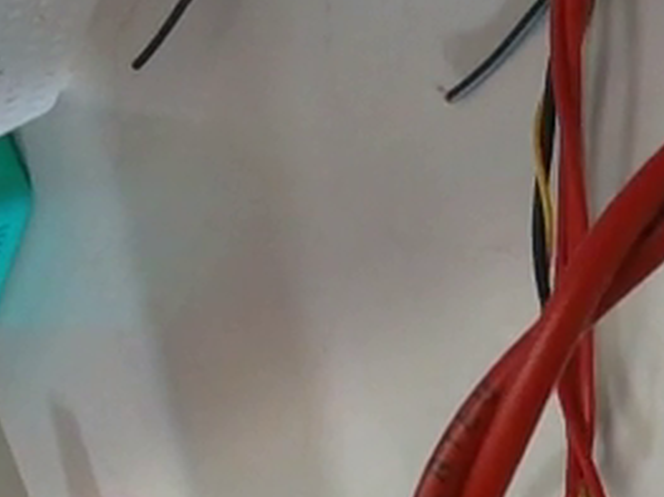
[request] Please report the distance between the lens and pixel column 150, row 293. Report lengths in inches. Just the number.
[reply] 18.0
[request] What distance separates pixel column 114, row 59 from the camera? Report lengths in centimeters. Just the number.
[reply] 42.8
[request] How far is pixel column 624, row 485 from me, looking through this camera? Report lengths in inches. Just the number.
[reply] 9.6
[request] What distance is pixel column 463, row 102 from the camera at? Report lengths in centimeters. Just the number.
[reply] 26.1
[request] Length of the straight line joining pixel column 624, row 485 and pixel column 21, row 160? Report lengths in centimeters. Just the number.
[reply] 40.5
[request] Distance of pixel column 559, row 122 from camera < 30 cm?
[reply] Yes.
